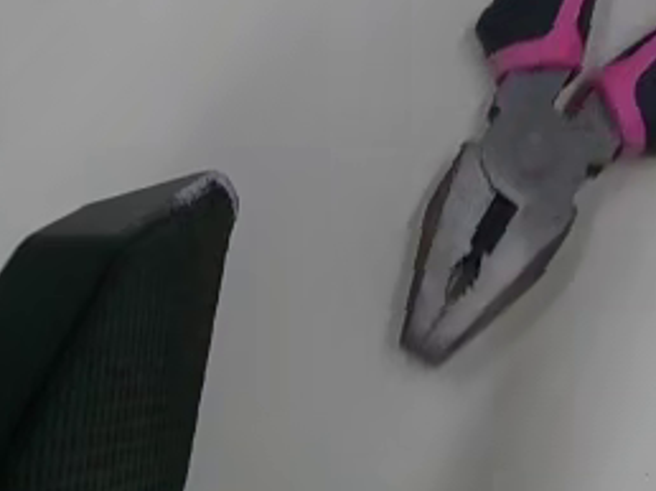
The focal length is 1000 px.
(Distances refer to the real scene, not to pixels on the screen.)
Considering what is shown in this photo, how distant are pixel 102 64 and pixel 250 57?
3.0cm

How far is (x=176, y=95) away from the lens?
0.692 feet

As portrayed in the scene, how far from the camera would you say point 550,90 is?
0.196 meters

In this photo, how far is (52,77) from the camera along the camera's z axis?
211 mm

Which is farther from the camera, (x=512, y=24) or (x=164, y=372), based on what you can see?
(x=512, y=24)

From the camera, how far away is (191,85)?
0.693 ft

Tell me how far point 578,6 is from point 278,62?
0.064m

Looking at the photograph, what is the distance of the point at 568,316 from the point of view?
0.655ft

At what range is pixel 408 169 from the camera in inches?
8.17

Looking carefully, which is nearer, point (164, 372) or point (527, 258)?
point (164, 372)

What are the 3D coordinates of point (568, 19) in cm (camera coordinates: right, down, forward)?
(4.9, -4.6, 19.8)

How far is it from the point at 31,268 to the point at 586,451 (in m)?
0.142

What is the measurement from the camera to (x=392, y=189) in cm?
20.7

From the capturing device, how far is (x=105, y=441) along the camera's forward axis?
7.5cm

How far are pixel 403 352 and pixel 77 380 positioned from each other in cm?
13.3

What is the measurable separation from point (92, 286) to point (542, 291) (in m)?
0.140

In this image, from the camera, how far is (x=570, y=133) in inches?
7.66

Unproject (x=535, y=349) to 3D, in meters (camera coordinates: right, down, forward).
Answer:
(0.041, 0.021, 0.198)

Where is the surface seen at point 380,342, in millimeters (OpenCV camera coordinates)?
(11, 19, 200)
